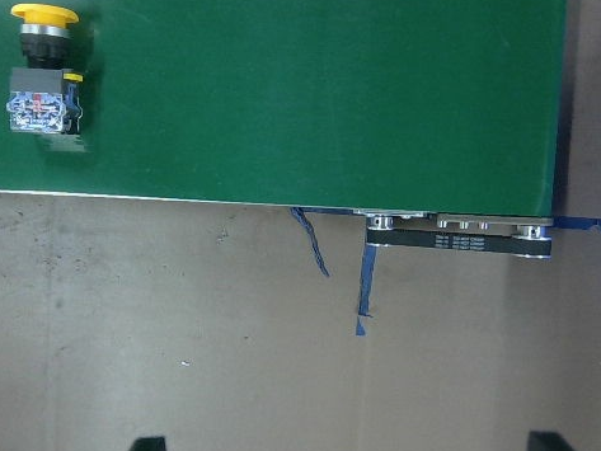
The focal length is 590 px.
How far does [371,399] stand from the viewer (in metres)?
0.479

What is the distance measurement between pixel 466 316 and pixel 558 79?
0.192 meters

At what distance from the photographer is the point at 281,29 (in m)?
0.391

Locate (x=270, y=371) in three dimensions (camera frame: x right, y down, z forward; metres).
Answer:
(-0.025, 0.118, 0.477)

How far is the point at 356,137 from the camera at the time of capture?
39.4 centimetres

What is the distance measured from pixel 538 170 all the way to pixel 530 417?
21.3 centimetres

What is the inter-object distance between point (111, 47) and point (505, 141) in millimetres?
269

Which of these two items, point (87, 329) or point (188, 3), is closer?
point (188, 3)

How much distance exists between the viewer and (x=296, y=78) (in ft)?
1.288

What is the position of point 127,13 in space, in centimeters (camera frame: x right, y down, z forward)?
(-11.4, -14.0, 39.1)

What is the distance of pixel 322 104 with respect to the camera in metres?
0.394

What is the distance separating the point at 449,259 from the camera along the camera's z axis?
47.2cm

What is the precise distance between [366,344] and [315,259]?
0.264 feet

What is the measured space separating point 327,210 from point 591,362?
0.814 feet

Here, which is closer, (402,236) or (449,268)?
(402,236)

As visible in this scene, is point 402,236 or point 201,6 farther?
point 402,236

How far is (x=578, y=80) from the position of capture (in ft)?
1.517

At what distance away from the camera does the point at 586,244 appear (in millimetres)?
471

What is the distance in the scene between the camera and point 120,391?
0.478 m

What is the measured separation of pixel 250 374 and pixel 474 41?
30.0 cm

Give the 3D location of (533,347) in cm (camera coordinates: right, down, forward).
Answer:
(18.8, 9.9, 47.6)
